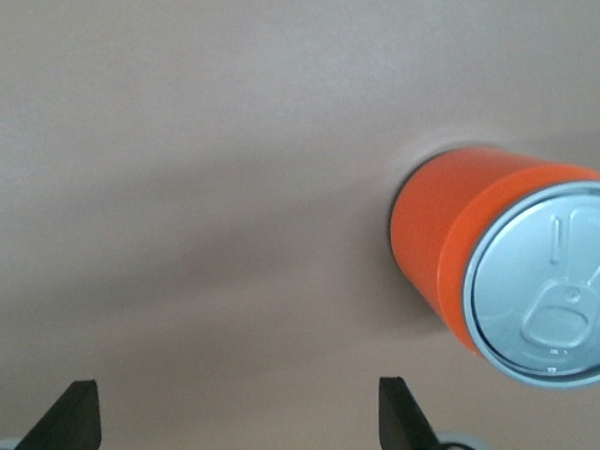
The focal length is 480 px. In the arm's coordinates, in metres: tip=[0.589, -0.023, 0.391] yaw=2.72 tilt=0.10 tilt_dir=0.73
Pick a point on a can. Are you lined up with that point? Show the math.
Can: at (534, 253)
Spot straight below the gripper: (271, 194)
Offset right in the picture ≈ 0.202 m
Offset up in the picture ≈ -0.013 m
Picture right, in the arm's axes = (cos(yaw), sin(yaw)) = (cos(2.72), sin(2.72)) = (-0.912, 0.409)
Picture up, in the arm's axes = (-sin(yaw), cos(yaw)) = (-0.409, -0.912)
Move = offset right × picture right + offset up × picture up = 0.202 × (-0.912, 0.409) + (-0.013) × (-0.409, -0.912) = (-0.179, 0.094) m
Target = tip + move = (0.589, -0.023) + (-0.179, 0.094) = (0.410, 0.071) m
Distance to move = √((-0.179)² + 0.094²) = 0.202 m
Lined up (within 0.02 m)? 0.202 ≥ 0.02, so no
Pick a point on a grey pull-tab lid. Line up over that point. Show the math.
Grey pull-tab lid: at (561, 290)
Spot straight below the gripper: (271, 194)
Offset right in the picture ≈ 0.225 m
Offset up in the picture ≈ -0.043 m
Picture right, in the arm's axes = (cos(yaw), sin(yaw)) = (cos(2.72), sin(2.72)) = (-0.912, 0.409)
Picture up, in the arm's axes = (-sin(yaw), cos(yaw)) = (-0.409, -0.912)
Move = offset right × picture right + offset up × picture up = 0.225 × (-0.912, 0.409) + (-0.043) × (-0.409, -0.912) = (-0.188, 0.131) m
Target = tip + move = (0.589, -0.023) + (-0.188, 0.131) = (0.401, 0.108) m
Distance to move = √((-0.188)² + 0.131²) = 0.229 m
Already lined up (within 0.02 m)? 0.229 ≥ 0.02, so no
